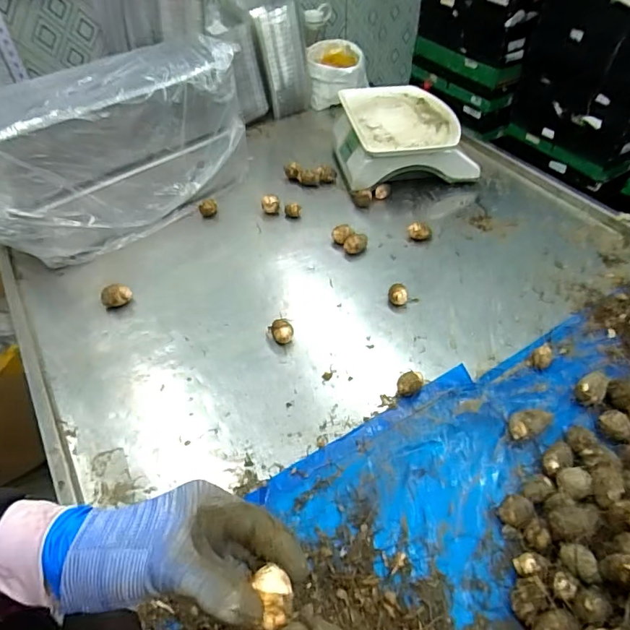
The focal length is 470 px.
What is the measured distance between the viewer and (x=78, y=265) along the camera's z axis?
0.890 meters

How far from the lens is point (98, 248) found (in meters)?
0.896

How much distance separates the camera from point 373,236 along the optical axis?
0.933 m

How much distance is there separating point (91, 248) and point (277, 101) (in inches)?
24.34

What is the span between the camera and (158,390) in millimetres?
708

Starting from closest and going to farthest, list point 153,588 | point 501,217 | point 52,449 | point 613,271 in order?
point 153,588 < point 52,449 < point 613,271 < point 501,217

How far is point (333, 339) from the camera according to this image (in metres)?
0.776

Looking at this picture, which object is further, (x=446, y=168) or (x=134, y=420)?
(x=446, y=168)

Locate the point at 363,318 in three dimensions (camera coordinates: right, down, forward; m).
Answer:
(0.082, 0.006, 0.806)

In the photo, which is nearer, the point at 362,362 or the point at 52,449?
the point at 52,449

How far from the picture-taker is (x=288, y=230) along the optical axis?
0.961m

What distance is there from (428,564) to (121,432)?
1.432 ft

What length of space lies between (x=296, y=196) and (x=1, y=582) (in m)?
0.875

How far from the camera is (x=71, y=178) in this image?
798 millimetres

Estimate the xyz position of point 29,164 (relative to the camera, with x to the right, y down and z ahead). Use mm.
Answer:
(-443, -234, 736)

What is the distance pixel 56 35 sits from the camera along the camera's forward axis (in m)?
1.124

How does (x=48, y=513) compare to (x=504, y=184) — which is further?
(x=504, y=184)

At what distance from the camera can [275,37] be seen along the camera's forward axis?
1103 mm

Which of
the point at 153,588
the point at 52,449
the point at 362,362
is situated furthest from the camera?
the point at 362,362

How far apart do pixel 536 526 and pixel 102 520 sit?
0.475m

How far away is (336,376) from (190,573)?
457 mm

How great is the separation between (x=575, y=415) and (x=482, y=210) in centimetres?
48.5

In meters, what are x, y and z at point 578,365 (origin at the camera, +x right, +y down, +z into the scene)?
(0.403, 0.077, 0.724)
